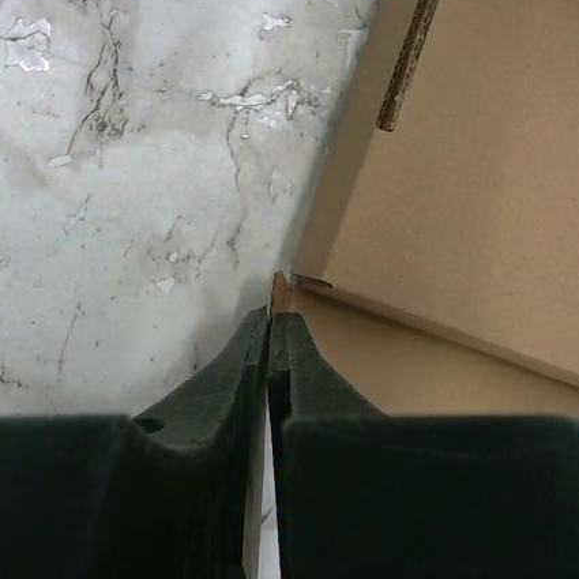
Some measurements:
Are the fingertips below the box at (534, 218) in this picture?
Yes.
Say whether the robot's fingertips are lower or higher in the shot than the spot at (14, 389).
The robot's fingertips are higher in the shot.
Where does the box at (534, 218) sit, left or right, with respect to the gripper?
Should be right.
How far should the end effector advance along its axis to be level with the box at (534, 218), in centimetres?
Close to 2.1 centimetres.
